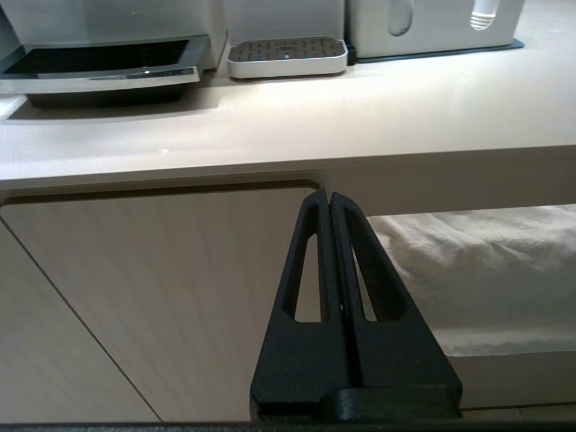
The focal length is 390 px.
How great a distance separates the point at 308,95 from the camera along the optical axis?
1.844ft

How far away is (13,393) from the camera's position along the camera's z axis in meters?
0.836

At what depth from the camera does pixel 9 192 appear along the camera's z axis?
1.572ft

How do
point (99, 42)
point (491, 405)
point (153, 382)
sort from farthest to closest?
point (491, 405) → point (153, 382) → point (99, 42)

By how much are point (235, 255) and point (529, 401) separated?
96.4 centimetres

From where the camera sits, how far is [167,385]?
2.733 ft

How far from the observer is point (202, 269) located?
568 millimetres

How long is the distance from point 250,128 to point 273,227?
13.2 centimetres

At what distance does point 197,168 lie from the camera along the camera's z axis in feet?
1.477

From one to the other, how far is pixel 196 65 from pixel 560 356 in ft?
3.051

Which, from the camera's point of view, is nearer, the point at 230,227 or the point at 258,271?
the point at 230,227

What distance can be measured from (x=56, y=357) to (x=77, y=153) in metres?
0.459

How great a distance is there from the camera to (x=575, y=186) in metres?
0.484

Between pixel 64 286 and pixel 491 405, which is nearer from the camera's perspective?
pixel 64 286

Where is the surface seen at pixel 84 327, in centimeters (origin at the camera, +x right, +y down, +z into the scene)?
(-34.6, 19.1, 66.5)

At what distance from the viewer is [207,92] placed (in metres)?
0.590

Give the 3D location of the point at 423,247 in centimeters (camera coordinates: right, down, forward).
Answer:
(26.9, 6.2, 76.3)

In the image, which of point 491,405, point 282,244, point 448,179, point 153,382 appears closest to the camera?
point 448,179

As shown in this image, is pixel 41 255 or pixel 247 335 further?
pixel 247 335

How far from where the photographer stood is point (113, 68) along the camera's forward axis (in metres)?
0.531

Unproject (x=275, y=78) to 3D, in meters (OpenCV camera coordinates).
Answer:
(-0.020, -0.214, 0.611)

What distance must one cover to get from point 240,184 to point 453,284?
0.525 meters

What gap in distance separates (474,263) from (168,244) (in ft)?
1.905
